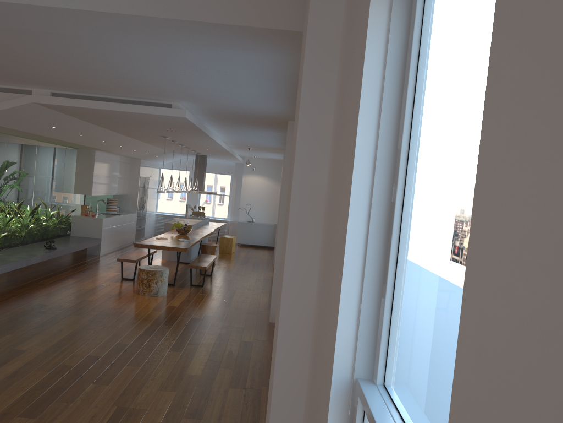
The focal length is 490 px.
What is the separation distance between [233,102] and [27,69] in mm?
2057

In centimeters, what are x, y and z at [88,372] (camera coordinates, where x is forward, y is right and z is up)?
(437, -173, -143)

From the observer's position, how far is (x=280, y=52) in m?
3.02

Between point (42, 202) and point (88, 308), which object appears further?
point (42, 202)

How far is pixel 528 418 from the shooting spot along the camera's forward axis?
31cm

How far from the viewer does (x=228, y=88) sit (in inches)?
186

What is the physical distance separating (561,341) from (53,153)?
1034 cm

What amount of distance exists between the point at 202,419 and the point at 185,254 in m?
7.35

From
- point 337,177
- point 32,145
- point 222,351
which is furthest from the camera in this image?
point 32,145

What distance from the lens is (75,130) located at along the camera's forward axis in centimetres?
769

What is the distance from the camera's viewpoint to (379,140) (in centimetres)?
116

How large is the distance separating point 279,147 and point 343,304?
9.49 metres

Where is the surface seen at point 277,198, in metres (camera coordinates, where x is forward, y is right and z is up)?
(15.15, -0.11, 0.42)

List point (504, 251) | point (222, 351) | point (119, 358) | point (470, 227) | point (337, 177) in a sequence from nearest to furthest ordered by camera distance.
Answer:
point (504, 251) < point (470, 227) < point (337, 177) < point (119, 358) < point (222, 351)

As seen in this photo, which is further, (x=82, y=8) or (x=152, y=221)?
(x=152, y=221)

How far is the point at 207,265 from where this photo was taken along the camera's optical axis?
8.38 metres

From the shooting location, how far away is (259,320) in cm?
664

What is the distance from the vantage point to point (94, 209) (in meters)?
11.9

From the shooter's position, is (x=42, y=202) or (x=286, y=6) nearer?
(x=286, y=6)

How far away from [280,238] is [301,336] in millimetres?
4727

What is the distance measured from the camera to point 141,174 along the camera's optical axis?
1329cm

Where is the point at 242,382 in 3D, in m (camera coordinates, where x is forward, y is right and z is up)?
(4.46, -0.36, -1.56)

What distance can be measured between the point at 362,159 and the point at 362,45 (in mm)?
289
